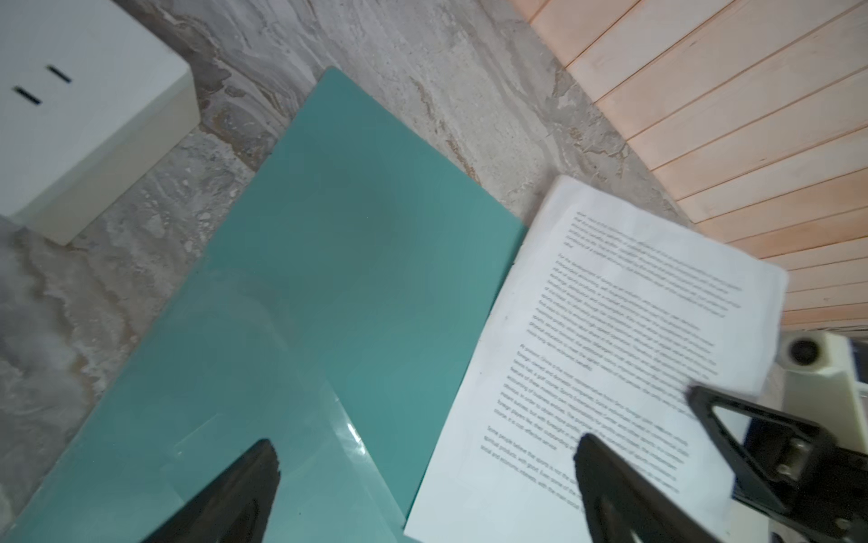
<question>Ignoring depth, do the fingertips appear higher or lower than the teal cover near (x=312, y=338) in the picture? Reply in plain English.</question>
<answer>The fingertips are lower in the picture.</answer>
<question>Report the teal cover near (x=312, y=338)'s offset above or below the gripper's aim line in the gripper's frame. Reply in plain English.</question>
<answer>The gripper's vertical error to the teal cover near (x=312, y=338), expressed in its own frame, is 2.1cm down.</answer>
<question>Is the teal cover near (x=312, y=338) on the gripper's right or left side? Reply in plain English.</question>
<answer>The teal cover is positioned to the gripper's left.</answer>
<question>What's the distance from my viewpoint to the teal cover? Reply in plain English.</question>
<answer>The estimated depth of the teal cover from the camera is 17.8cm.</answer>
